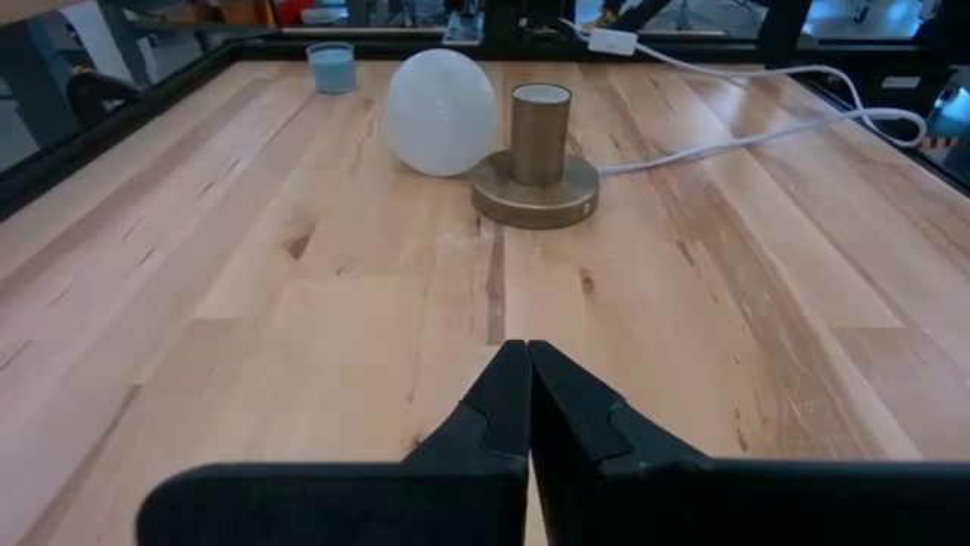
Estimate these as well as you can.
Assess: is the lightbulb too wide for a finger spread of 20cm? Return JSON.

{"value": false}

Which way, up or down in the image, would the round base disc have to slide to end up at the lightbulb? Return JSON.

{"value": "up"}

